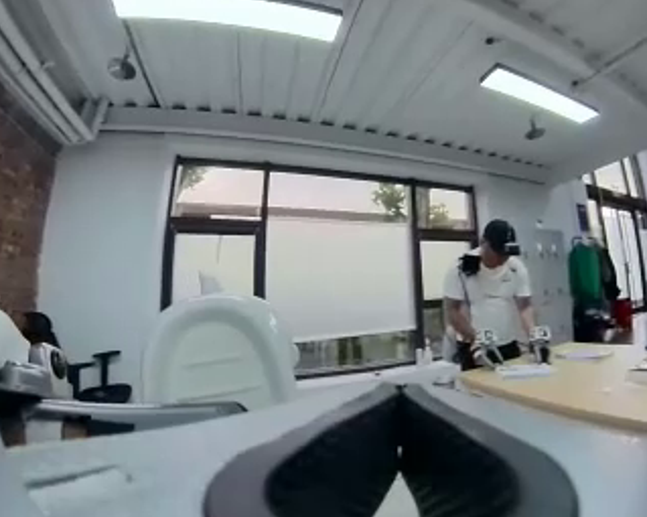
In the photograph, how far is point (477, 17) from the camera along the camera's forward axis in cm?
124.7

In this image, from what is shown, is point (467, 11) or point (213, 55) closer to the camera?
point (467, 11)

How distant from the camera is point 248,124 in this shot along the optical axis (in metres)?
2.794

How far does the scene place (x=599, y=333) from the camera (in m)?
3.031

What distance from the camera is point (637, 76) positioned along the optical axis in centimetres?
143.5

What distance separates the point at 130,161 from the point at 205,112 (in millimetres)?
835

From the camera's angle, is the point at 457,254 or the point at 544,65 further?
the point at 457,254

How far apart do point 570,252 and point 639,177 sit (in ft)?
10.156

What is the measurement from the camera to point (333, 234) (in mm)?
3209

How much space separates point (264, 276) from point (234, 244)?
428 millimetres

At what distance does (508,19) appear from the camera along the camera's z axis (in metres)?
1.221

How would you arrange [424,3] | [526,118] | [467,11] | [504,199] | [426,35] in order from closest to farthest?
[467,11] → [424,3] → [426,35] → [526,118] → [504,199]

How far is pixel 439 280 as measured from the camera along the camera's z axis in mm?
3373

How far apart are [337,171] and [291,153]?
1.908 ft

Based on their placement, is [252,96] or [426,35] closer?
[426,35]

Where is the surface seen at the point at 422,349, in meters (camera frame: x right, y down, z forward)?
(1.023, 0.994, 3.086)

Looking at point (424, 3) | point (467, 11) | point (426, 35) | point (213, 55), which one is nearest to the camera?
point (467, 11)

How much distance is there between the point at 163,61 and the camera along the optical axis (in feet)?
6.745

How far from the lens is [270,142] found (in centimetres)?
294.9

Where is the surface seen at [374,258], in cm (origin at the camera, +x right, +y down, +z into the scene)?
(53.8, 0.3, 325.9)

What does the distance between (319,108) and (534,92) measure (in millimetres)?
1851

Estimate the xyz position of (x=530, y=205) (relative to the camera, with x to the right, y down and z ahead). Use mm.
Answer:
(2787, -705, 3481)

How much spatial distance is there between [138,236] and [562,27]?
372.4 centimetres
